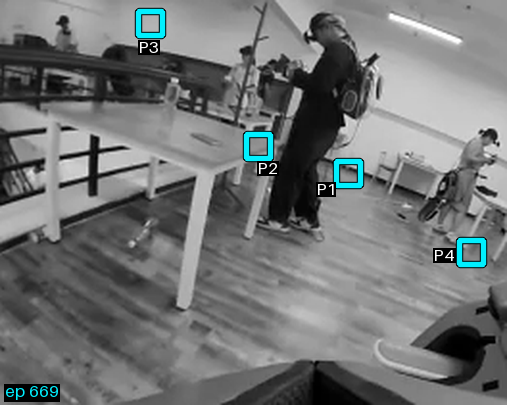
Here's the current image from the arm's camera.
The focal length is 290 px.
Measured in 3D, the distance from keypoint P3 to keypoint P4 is 7.59 meters.
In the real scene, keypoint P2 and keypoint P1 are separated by 4.35 meters, point to point.
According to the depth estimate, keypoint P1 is 5.53 meters from the camera.
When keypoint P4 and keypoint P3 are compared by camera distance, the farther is keypoint P3.
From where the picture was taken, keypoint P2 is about 1.60 meters away.
